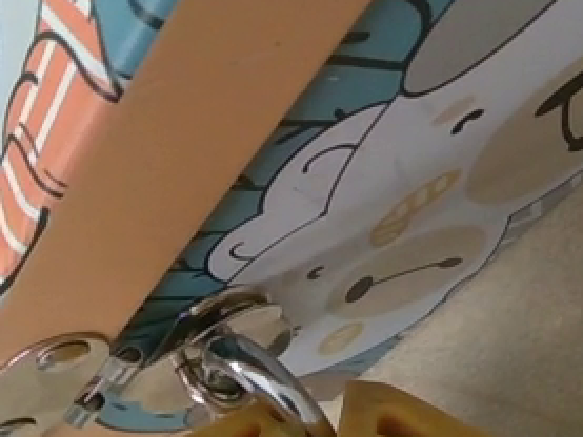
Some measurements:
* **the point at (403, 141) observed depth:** 76 millimeters
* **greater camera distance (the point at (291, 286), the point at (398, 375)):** the point at (398, 375)
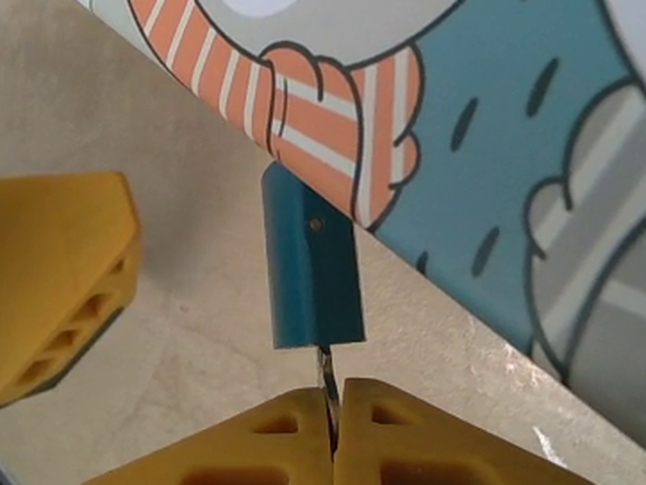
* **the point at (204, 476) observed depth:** 75 millimeters
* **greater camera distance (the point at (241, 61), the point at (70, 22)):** the point at (70, 22)
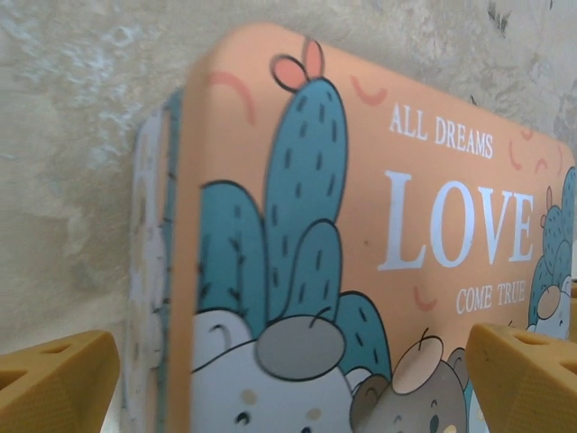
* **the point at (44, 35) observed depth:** 106 millimeters
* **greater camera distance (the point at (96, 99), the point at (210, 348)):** the point at (96, 99)
